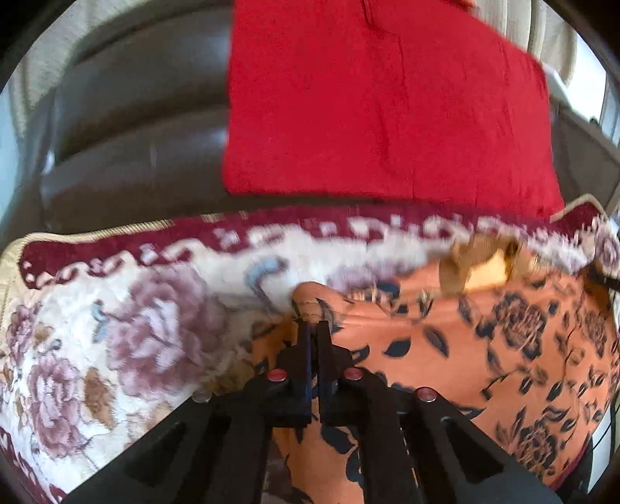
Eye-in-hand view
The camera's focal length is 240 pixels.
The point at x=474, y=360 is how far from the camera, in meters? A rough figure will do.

0.15

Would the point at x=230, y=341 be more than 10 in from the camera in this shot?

Nope

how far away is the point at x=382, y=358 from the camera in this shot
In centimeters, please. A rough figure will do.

15

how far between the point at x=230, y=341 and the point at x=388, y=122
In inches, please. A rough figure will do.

13

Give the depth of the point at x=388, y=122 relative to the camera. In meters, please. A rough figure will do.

0.29

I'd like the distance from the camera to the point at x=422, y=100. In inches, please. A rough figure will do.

11

